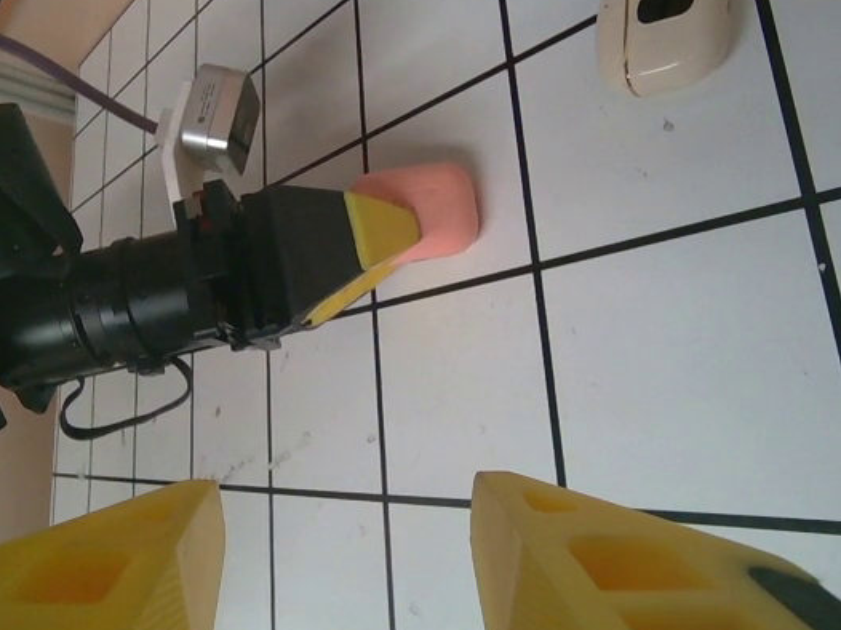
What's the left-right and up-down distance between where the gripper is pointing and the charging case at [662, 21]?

Right 0.115m and up 0.054m

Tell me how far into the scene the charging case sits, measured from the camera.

0.222m

